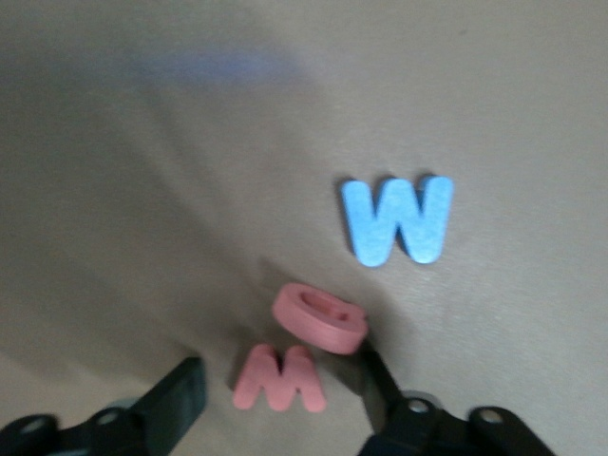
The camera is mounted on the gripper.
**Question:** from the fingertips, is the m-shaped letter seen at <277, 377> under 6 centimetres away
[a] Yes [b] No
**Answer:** a

